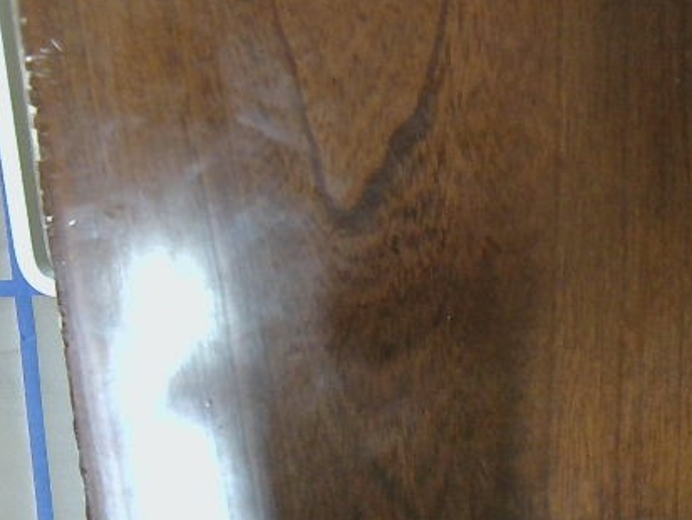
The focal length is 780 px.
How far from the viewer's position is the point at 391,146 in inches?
10.05

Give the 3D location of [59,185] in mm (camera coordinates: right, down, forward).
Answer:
(-93, -24, 256)

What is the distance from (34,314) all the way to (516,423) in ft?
1.078

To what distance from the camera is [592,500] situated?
0.884ft

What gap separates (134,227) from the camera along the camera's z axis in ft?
0.846

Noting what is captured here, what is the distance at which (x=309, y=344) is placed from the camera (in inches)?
10.33

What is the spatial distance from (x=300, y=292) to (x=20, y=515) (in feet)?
1.105

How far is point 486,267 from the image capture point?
10.22 inches

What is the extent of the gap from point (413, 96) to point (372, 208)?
0.038m

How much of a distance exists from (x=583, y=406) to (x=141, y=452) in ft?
0.503

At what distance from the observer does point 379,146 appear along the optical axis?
0.255 m

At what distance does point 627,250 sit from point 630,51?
65mm

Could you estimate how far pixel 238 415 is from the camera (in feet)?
0.870

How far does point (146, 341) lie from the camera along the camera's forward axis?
10.31 inches

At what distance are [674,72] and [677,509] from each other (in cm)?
15.1

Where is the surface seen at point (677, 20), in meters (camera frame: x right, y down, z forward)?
(0.107, -0.077, 0.251)

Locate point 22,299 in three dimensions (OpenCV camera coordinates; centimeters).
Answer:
(-19.7, 2.4, 47.7)

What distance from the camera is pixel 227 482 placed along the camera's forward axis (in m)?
0.268
